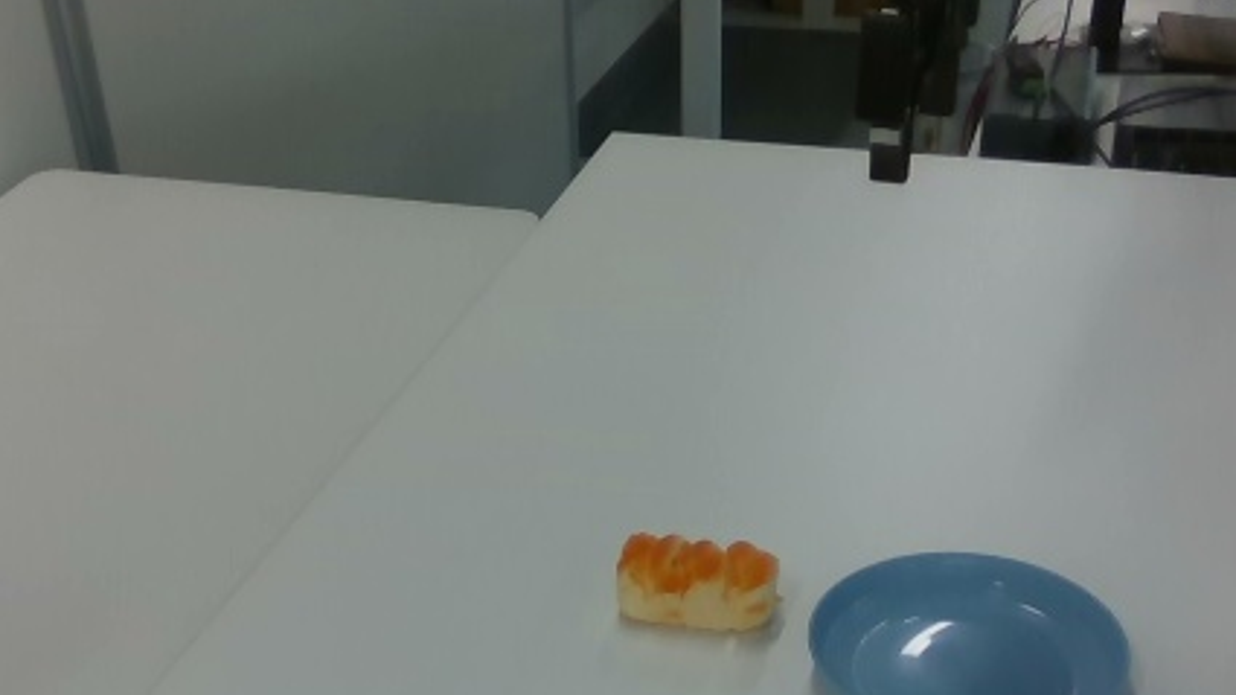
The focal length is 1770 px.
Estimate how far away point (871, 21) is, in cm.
93.5
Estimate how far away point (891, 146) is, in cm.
98.5
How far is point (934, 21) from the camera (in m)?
0.965
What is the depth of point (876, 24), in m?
0.934
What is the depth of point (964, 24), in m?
1.008
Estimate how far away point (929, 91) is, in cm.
106.1
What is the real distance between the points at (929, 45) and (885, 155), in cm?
6.2
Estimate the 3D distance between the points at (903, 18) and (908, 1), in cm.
2.9
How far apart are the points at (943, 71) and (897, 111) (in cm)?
12.0
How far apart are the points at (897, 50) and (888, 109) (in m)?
0.032
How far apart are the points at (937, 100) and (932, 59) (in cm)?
10.1
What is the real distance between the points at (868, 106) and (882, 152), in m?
0.036
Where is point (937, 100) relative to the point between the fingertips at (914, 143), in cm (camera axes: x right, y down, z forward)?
1.9, -3.2, 2.3
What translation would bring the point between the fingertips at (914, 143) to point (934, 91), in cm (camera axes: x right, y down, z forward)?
1.7, -3.7, 2.0
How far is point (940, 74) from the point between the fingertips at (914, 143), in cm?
5.0
